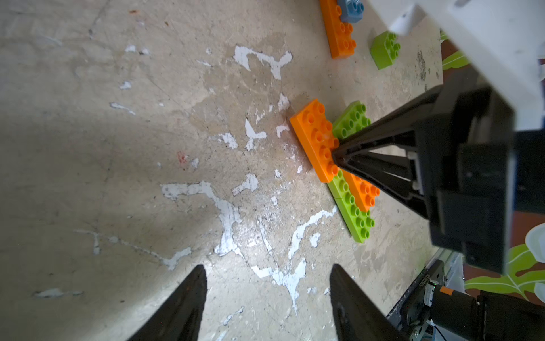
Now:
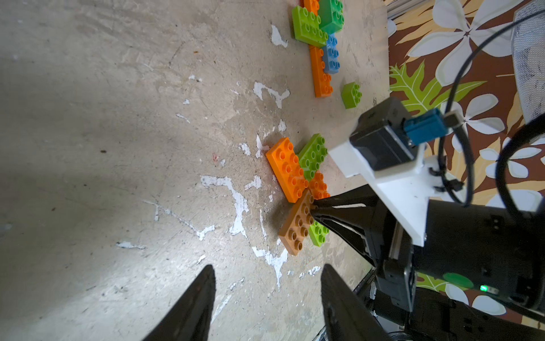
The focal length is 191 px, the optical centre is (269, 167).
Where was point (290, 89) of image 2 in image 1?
[292, 51]
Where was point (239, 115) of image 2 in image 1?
[214, 95]
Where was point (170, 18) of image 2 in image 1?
out of view
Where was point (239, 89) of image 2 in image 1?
[212, 59]
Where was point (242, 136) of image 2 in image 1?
[222, 123]
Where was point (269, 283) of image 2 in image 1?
[281, 307]
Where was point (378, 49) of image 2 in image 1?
out of view
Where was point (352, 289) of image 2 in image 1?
[399, 296]
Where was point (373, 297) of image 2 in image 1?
[429, 304]
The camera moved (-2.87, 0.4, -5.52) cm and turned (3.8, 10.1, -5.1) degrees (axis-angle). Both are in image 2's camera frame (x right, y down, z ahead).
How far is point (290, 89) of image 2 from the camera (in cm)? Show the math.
Match in image 1: (292, 51)
Lens distortion: small, but non-square pixels can throw off triangulation
Depth by eye ≈ 24.3 cm
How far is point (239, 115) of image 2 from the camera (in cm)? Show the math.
Match in image 1: (214, 95)
Lens distortion: small
Corrected for the turn = (214, 95) rotated by (-3.8, -10.1, 5.1) degrees = (184, 99)
Shift in x = 184 − 239 = -55 px
Pixels from centre = 184 − 269 = -85 px
Depth = (focal length × move right − pixels from centre × move ahead) ÷ shift = (191 × (-2.87) − (-85) × (-5.52)) ÷ (-55) = (-548.17 − 469.2) ÷ (-55) = -1017.37 ÷ (-55) = 18.5 cm
